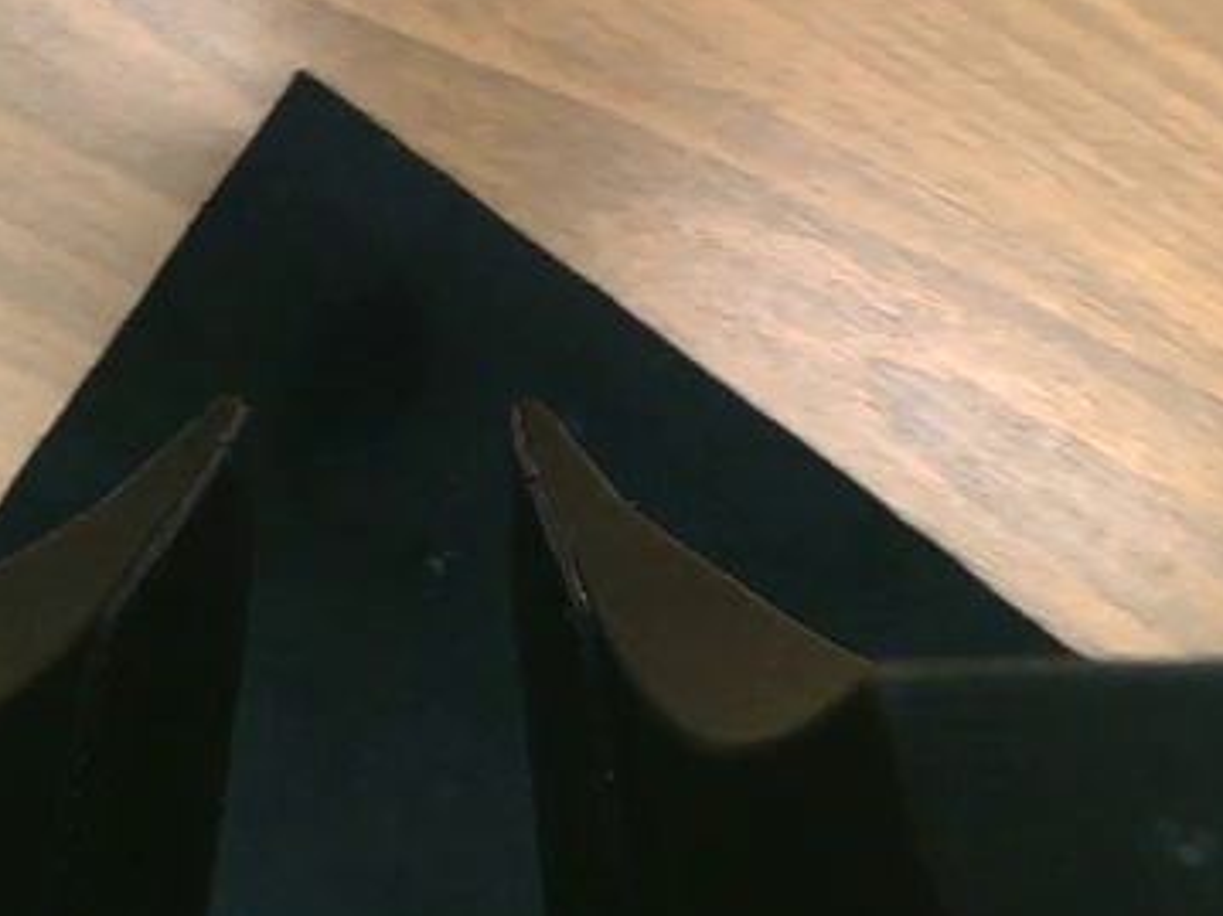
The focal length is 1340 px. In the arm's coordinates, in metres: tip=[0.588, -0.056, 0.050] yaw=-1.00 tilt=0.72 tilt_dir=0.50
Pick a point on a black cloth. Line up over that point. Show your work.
Black cloth: pixel (342, 287)
Spot straight below the gripper: (370, 384)
Gap right in the image ≈ -0.003 m
Gap up in the image ≈ 0.012 m
Image right, in the arm's axes = (cos(yaw), sin(yaw)) = (cos(-1.00), sin(-1.00)) = (0.540, -0.841)
Image up, in the arm's axes = (-sin(yaw), cos(yaw)) = (0.841, 0.540)
Move = gap right × image right + gap up × image up = -0.003 × (0.540, -0.841) + 0.012 × (0.841, 0.540) = (0.008, 0.009) m
Goal = tip + move = (0.588, -0.056) + (0.008, 0.009) = (0.596, -0.047) m
Length of the move = √(0.008² + 0.009²) = 0.012 m
Lined up before moving (within 0.02 m)? 0.012 < 0.02, so yes
